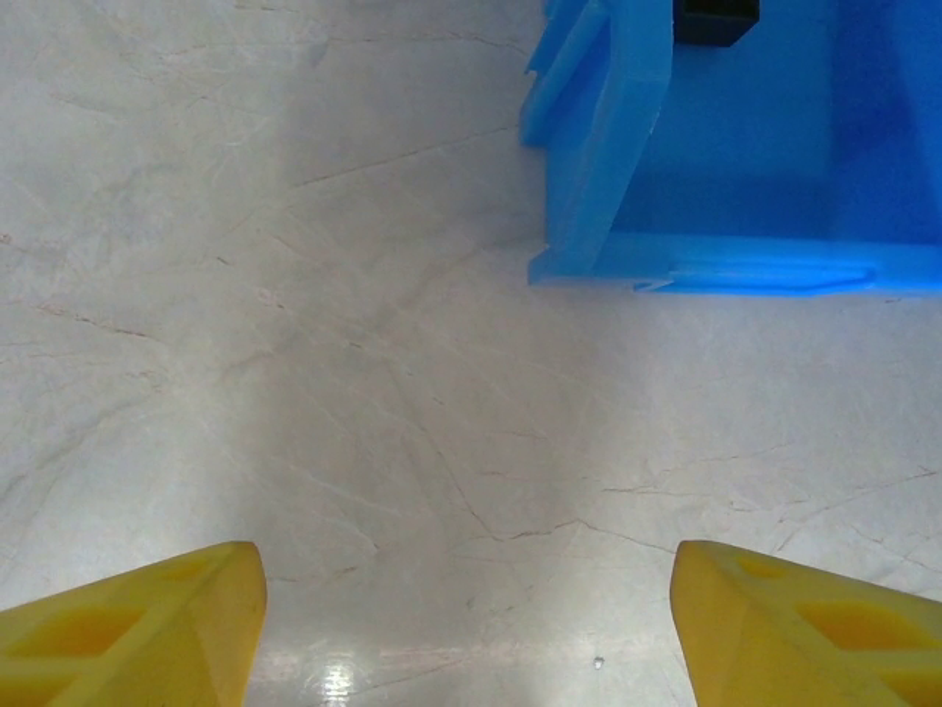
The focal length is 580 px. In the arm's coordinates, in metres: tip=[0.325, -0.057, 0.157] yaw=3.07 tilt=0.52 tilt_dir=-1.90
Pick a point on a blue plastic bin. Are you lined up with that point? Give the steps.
Blue plastic bin: pixel (767, 165)
Where the gripper would land: (413, 461)
Error right in the picture ≈ 0.151 m
Error up in the picture ≈ 0.122 m
Picture right, in the arm's axes = (cos(yaw), sin(yaw)) = (cos(3.07), sin(3.07)) = (-0.997, 0.072)
Picture up, in the arm's axes = (-sin(yaw), cos(yaw)) = (-0.072, -0.997)
Move = error right × picture right + error up × picture up = 0.151 × (-0.997, 0.072) + 0.122 × (-0.072, -0.997) = (-0.159, -0.111) m
Target = tip + move = (0.325, -0.057) + (-0.159, -0.111) = (0.166, -0.168) m
Distance to move = √((-0.159)² + (-0.111)²) = 0.194 m
Lined up (within 0.02 m)? 0.194 ≥ 0.02, so no
